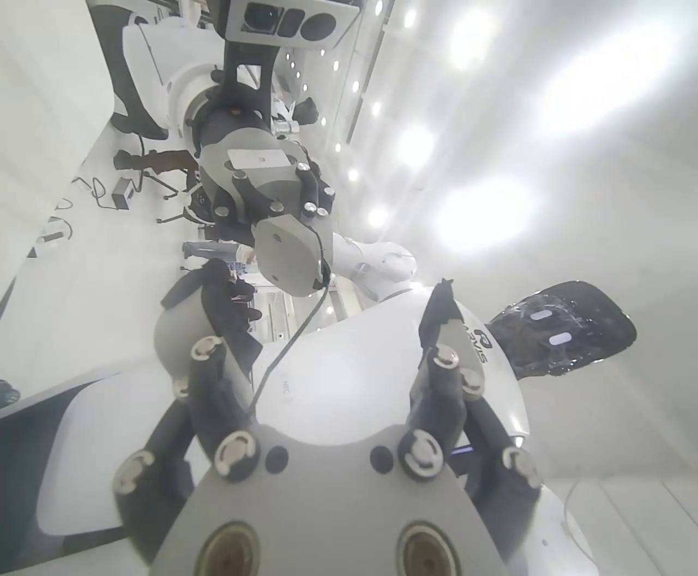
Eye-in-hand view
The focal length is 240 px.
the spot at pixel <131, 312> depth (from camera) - 2.09m
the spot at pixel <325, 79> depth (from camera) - 5.79m
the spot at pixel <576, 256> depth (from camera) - 3.03m
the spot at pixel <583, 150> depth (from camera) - 2.86m
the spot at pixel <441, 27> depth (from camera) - 3.82m
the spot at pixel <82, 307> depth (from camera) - 1.53m
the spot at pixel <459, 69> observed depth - 3.71m
